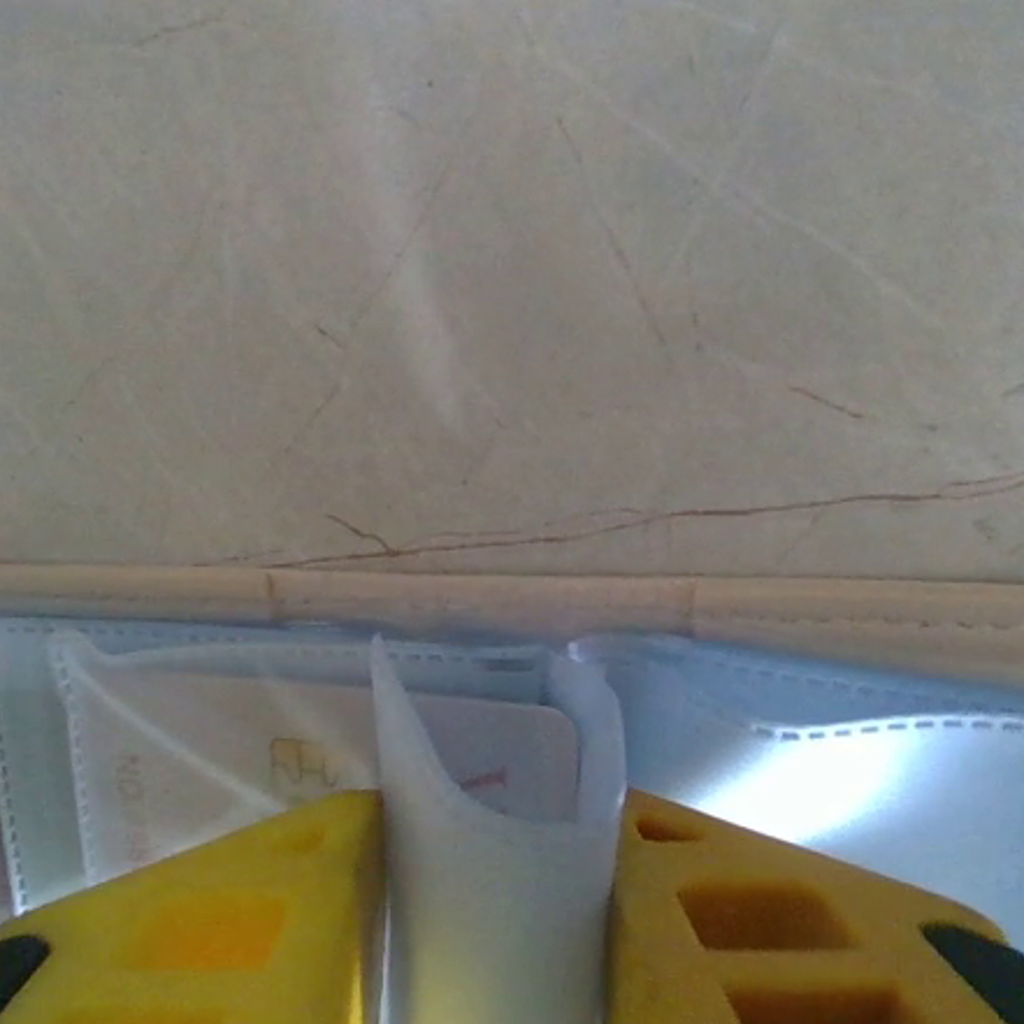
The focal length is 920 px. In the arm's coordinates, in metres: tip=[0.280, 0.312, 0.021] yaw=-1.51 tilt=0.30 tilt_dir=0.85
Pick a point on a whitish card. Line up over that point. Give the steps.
Whitish card: at (512, 751)
Where the gripper would land: (479, 839)
Offset right in the picture ≈ 0.003 m
Offset up in the picture ≈ 0.009 m
Picture right, in the arm's axes = (cos(yaw), sin(yaw)) = (cos(-1.51), sin(-1.51)) = (0.061, -0.998)
Picture up, in the arm's axes = (-sin(yaw), cos(yaw)) = (0.998, 0.061)
Move = offset right * picture right + offset up * picture up = 0.003 * (0.061, -0.998) + 0.009 * (0.998, 0.061) = (0.009, -0.002) m
Target = tip + move = (0.280, 0.312) + (0.009, -0.002) = (0.289, 0.310) m
Distance to move = sqrt(0.009^2 + (-0.002)^2) = 0.009 m
Lined up before moving (within 0.02 m)? 0.009 < 0.02, so yes
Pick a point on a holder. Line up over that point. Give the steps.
Holder: at (895, 762)
Where the gripper would land: (479, 839)
Offset right in the picture ≈ 0.039 m
Offset up in the picture ≈ 0.012 m
Picture right, in the arm's axes = (cos(yaw), sin(yaw)) = (cos(-1.51), sin(-1.51)) = (0.061, -0.998)
Picture up, in the arm's axes = (-sin(yaw), cos(yaw)) = (0.998, 0.061)
Move = offset right * picture right + offset up * picture up = 0.039 * (0.061, -0.998) + 0.012 * (0.998, 0.061) = (0.014, -0.038) m
Target = tip + move = (0.280, 0.312) + (0.014, -0.038) = (0.294, 0.274) m
Distance to move = sqrt(0.014^2 + (-0.038)^2) = 0.040 m
Lined up before moving (within 0.02 m)? 0.040 >= 0.02, so no
